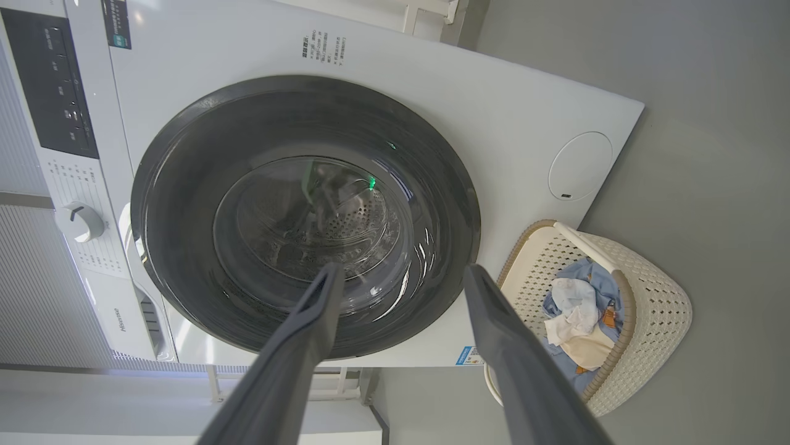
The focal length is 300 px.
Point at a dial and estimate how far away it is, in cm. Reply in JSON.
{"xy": [79, 220], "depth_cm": 36.8}
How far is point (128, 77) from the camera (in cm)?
29.7
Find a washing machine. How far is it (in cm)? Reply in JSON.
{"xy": [505, 104], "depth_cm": 37.5}
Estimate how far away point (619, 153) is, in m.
0.464
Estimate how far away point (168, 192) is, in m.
0.355
